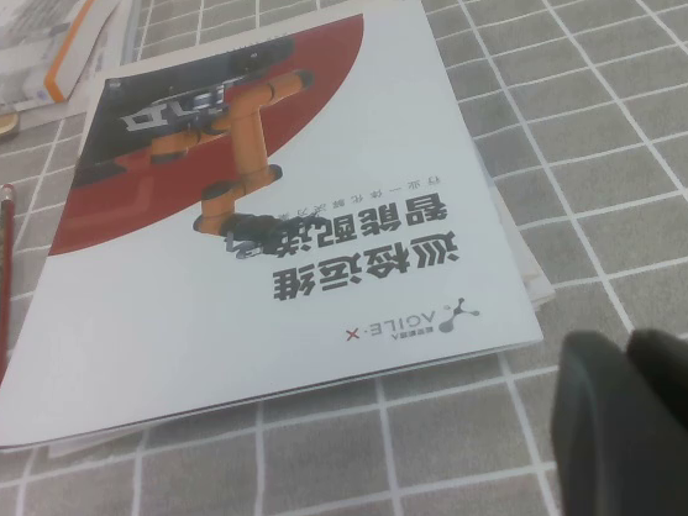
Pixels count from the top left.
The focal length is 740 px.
nearer item, the point at (326, 309) vs the point at (537, 447): the point at (537, 447)
deeper object, the point at (502, 306) vs the point at (603, 178): the point at (603, 178)
the point at (406, 257) depth from viewpoint: 0.307 m
the point at (21, 112) depth (from camera): 0.531 m
the point at (82, 347) depth estimate: 0.313 m
